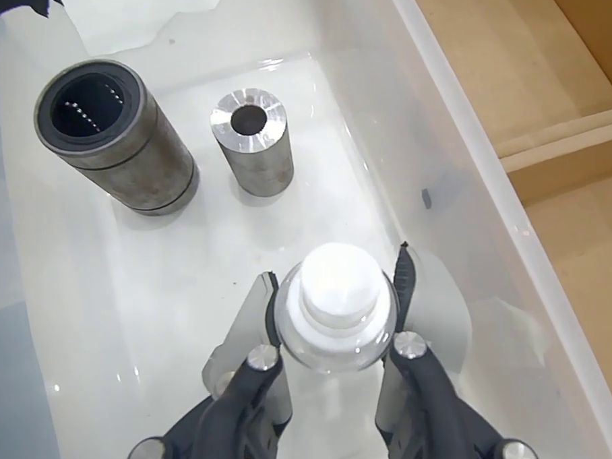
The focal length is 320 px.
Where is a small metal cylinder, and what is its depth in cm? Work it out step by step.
Pixel: (249, 121)
Edges: (234, 92), (283, 189)
Size in the image = sqrt((283 - 234)^2 + (189 - 92)^2) = 109 px
Physical size: about 5.9 cm
Depth = focal length * physical size / size in the image = 320 * 5.9 / 109 = 17.3 cm
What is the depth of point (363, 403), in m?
0.189
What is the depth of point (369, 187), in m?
0.215
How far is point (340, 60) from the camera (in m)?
0.208
